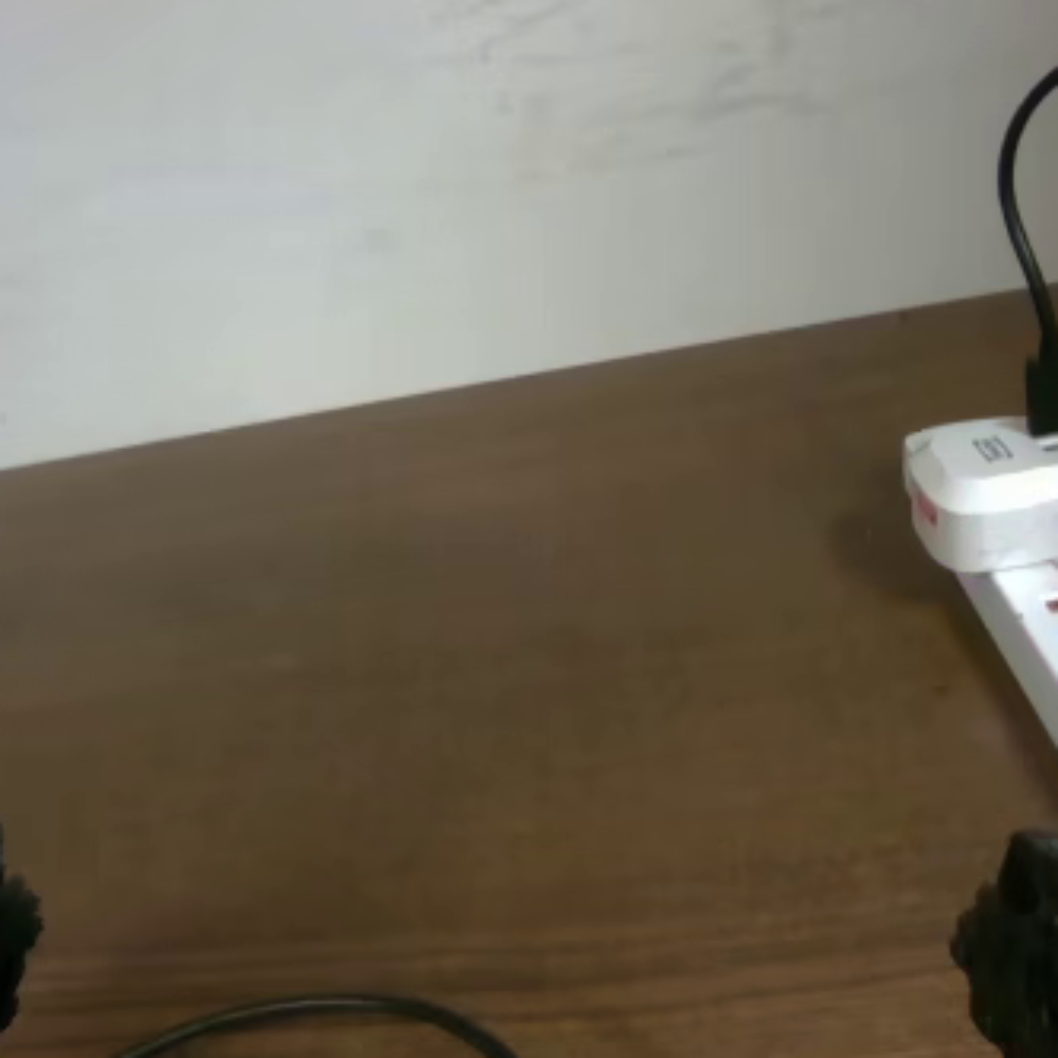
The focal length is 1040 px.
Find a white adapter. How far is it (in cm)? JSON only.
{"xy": [1018, 497], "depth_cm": 33.1}
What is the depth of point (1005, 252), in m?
0.593
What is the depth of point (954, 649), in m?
0.353
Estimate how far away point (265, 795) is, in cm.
35.8
